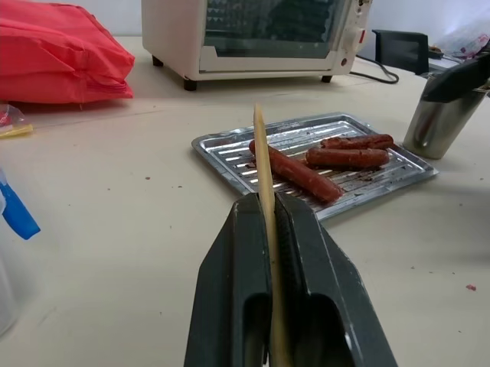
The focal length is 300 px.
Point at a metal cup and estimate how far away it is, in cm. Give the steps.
Position in the image: (438, 121)
Edges: (420, 100), (461, 129)
Size in the image = sqrt((461 - 420)^2 + (129 - 100)^2) = 50 px
Physical size ≈ 5.7 cm
Depth = focal length * physical size / size in the image = 300 * 5.7 / 50 = 34.2 cm
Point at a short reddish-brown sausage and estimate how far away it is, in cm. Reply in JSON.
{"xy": [366, 141], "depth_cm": 32.5}
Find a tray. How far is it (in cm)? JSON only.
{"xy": [225, 151], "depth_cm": 29.1}
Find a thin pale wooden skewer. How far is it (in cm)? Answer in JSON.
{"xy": [266, 189], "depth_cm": 10.0}
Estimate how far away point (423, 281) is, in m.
0.18
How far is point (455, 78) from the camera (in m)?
0.28
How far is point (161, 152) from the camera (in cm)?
28.0
